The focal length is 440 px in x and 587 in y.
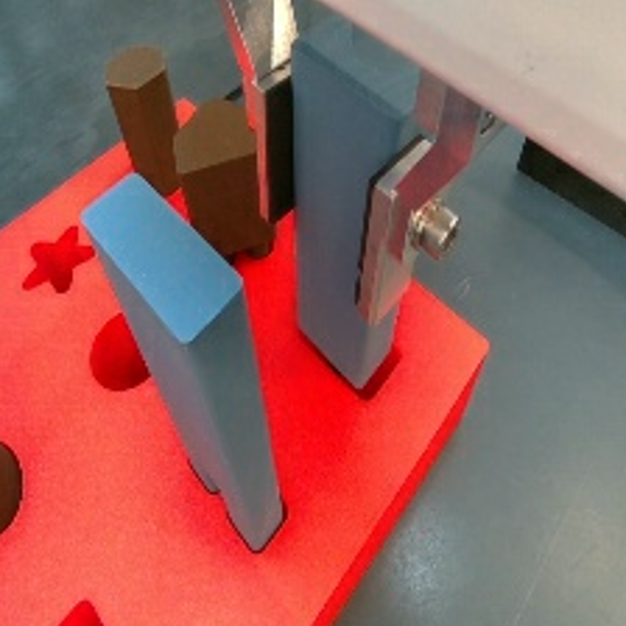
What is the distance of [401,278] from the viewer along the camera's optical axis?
0.459ft

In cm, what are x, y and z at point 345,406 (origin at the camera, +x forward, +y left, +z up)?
(18.5, -1.4, -3.0)

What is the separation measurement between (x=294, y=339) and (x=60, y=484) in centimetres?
10.7

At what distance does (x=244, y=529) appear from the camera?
14.3 cm

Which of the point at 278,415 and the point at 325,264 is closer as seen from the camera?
the point at 325,264

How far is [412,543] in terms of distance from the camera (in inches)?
8.12

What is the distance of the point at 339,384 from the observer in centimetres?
19.0

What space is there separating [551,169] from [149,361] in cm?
29.9

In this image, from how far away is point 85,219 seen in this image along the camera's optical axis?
95mm

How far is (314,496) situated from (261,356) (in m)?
0.054

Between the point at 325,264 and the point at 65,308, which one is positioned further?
the point at 65,308

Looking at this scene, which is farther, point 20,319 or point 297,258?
point 20,319

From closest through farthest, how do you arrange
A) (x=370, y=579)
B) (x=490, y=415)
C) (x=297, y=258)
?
1. (x=297, y=258)
2. (x=370, y=579)
3. (x=490, y=415)

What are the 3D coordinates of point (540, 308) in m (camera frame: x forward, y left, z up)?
(0.269, -0.139, 0.002)

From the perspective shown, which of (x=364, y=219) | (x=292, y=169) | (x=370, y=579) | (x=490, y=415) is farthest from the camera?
(x=490, y=415)

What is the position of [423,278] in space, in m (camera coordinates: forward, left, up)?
(0.283, -0.071, 0.017)

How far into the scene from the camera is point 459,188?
321 millimetres

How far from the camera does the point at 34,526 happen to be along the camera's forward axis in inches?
6.42

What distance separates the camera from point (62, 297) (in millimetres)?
217

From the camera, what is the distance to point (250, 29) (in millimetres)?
125

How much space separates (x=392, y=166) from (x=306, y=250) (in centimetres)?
6.0

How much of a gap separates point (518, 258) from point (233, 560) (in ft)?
0.755

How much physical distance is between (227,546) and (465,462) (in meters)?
0.128
